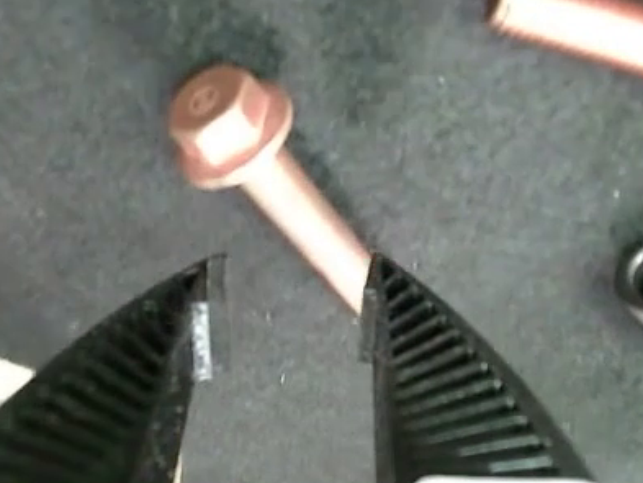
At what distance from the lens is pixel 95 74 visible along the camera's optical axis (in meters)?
0.125

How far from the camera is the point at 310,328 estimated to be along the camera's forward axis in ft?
0.559

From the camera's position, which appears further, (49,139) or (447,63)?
(49,139)

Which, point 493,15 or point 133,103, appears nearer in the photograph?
point 493,15

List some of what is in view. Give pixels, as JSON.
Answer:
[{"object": "copper bolt", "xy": [251, 151]}]

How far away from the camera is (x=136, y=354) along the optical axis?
10.5 cm

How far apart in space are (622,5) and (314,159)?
0.055m

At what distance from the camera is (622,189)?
12.6cm

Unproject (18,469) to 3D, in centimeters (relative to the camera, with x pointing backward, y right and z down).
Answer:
(-8.2, -3.3, 2.5)

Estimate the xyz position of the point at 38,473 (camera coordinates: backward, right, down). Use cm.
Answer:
(-8.2, -3.1, 2.5)

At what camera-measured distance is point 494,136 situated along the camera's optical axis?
12.2 cm

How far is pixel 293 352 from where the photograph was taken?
0.588ft

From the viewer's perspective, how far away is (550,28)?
0.325 feet

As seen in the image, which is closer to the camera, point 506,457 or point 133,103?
point 506,457

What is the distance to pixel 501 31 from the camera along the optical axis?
10.6 cm

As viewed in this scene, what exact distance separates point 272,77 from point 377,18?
0.069 ft
